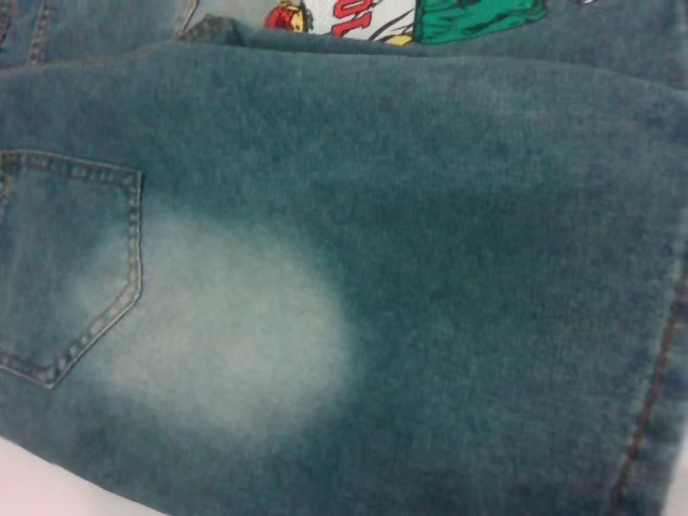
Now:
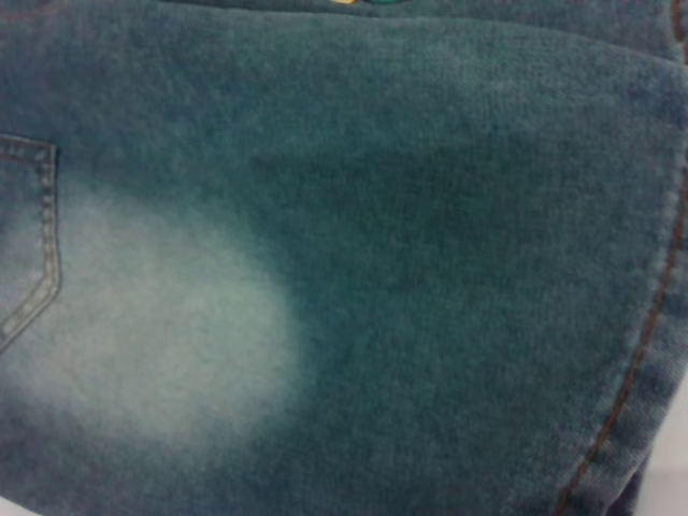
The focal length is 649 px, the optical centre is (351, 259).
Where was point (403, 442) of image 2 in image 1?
[442, 432]
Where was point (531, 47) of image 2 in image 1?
[559, 83]
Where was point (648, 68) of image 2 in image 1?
[664, 97]
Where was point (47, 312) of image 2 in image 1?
[130, 315]
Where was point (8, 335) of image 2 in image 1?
[94, 336]
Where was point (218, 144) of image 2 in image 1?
[283, 169]
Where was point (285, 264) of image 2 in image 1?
[339, 274]
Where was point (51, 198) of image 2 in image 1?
[136, 216]
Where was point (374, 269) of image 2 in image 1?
[418, 277]
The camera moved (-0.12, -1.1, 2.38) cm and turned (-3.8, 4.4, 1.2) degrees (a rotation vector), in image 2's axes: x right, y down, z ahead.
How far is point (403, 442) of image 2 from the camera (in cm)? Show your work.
In image 1: (442, 432)
Lens distortion: small
Corrected for the turn = (442, 432) rotated by (3.8, -4.4, -1.2) degrees = (394, 384)
Disparity in y = 384 - 442 = -58 px
Pixels from centre = 384 - 259 = 125 px
Depth = (focal length * move down - pixels from centre * move ahead) / disparity = (649 * (-1.1) - 125 * 2.38) / (-58) = (-713.9 - 297.5) / (-58) = -1011.4 / (-58) = 17.4 cm
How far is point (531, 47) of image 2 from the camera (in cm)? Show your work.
In image 1: (559, 83)
Lens distortion: small
Corrected for the turn = (559, 83) rotated by (3.8, -4.4, -1.2) degrees = (505, 36)
Disparity in x = 505 - 531 = -26 px
Pixels from centre = 505 - 351 = 154 px
Depth = (focal length * move right - pixels from centre * move ahead) / disparity = (649 * (-0.12) - 154 * 2.38) / (-26) = (-77.88 - 366.52) / (-26) = -444.4 / (-26) = 17.1 cm
